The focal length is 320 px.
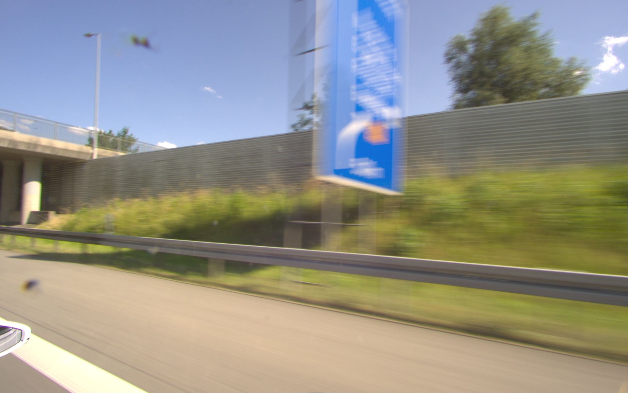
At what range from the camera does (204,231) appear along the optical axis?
41.9 ft

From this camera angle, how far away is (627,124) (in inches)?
358

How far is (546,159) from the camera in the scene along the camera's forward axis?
987 centimetres

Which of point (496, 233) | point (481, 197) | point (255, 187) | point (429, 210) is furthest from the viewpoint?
point (255, 187)

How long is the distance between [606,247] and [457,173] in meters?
4.77

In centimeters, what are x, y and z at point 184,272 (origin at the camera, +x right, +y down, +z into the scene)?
(-314, 163, 780)

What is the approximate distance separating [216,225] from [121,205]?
8.95 meters

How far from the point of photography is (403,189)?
11142 millimetres

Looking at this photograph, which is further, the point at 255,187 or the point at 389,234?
the point at 255,187

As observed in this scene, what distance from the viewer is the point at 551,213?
7593mm

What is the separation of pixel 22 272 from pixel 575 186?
43.4ft

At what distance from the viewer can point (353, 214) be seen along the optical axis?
10.9m

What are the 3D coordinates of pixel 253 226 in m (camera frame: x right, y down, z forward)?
(-2.24, 0.86, 11.82)

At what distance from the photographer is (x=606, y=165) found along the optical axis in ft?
29.9

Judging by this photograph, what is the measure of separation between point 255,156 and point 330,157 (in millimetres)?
9478

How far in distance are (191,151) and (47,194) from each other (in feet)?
56.8

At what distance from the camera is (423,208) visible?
31.8 ft

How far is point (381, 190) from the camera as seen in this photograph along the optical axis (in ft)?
29.6

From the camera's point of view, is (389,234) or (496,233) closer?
(496,233)

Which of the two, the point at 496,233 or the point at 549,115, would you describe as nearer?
the point at 496,233

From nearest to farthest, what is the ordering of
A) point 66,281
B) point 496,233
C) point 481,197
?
point 66,281, point 496,233, point 481,197

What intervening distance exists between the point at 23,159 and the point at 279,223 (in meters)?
23.4

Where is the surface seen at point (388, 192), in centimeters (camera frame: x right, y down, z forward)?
(219, -28, 953)
